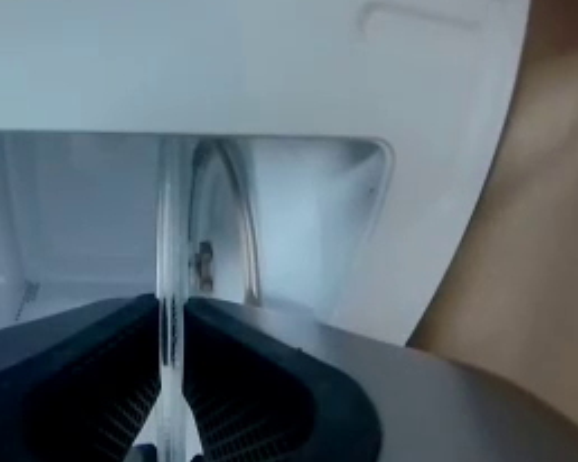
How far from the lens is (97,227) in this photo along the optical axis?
12.63 inches

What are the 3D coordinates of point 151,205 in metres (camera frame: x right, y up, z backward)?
(-0.138, 0.022, -0.329)

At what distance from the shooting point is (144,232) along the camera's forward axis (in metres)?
0.34

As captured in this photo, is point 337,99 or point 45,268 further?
point 45,268

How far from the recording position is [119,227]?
1.084 ft

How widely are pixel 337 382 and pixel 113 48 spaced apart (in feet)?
0.25

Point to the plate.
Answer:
[173,216]

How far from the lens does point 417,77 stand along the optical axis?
5.2 cm

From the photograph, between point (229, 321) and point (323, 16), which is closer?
point (323, 16)

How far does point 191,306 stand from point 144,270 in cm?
30.0

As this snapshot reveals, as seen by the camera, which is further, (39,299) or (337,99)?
(39,299)

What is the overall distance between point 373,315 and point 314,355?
0.02 metres

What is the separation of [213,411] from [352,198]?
0.255 ft

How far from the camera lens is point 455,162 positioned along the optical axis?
0.218 ft

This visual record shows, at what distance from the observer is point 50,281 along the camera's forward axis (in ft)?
1.07

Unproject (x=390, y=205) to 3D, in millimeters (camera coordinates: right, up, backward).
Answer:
(19, 4, -65)

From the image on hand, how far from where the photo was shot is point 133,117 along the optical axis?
3.7cm

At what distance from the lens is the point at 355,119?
51 mm
